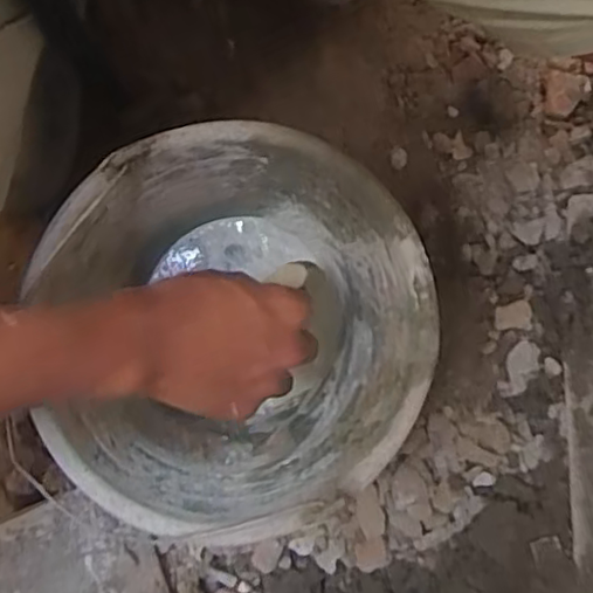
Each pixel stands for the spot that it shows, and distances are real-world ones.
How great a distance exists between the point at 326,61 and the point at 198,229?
0.620ft

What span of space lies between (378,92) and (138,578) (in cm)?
44.5

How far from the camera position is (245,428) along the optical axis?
0.597m

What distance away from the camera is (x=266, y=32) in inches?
25.30

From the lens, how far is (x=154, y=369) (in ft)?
1.331

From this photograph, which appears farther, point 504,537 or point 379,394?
point 504,537

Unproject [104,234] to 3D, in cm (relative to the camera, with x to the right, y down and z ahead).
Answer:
(-13.3, -4.4, 50.8)

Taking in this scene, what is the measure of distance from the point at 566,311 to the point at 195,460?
1.006ft

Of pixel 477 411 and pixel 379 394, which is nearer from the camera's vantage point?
pixel 379 394

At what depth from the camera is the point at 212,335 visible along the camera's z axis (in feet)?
1.399

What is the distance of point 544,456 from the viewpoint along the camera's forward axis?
60.6 centimetres

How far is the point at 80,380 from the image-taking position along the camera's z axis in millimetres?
369

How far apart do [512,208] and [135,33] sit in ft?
1.191

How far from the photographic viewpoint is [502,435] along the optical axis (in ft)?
1.976

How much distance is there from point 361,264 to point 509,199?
6.48 inches

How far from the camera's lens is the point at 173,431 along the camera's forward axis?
1.864ft

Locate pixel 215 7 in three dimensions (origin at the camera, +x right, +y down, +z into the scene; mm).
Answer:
(-74, -264, 641)

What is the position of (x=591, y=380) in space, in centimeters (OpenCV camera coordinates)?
(22.6, 6.1, 59.7)

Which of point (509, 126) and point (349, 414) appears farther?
point (509, 126)

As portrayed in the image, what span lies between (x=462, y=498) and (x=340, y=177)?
283 millimetres

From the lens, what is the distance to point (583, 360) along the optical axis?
0.597 metres
